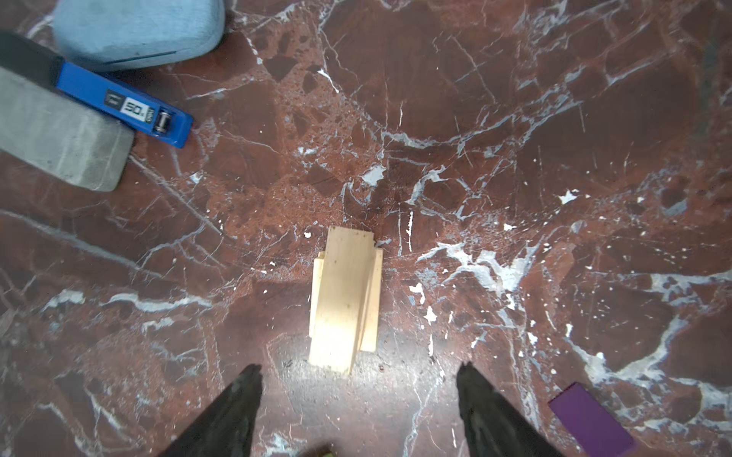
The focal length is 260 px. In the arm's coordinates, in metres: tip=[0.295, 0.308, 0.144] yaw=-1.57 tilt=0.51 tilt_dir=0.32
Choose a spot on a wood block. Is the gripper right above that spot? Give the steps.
Wood block: at (349, 246)
Going straight down, the gripper lands at: (377, 301)
Error right in the picture ≈ -0.011 m
Error up in the picture ≈ 0.043 m
Picture right, in the arm's axes = (cos(yaw), sin(yaw)) = (cos(-1.57), sin(-1.57)) = (0.001, -1.000)
Picture up, in the arm's axes = (-sin(yaw), cos(yaw)) = (1.000, 0.001)
Move = error right · picture right + error up · picture up = -0.011 · (0.001, -1.000) + 0.043 · (1.000, 0.001) = (0.043, 0.011) m
Target = tip + move = (0.295, 0.308) + (0.043, 0.011) = (0.338, 0.319) m
Distance to move = √(0.043² + 0.011²) = 0.044 m
Lined up (within 0.02 m)? 0.044 ≥ 0.02, so no
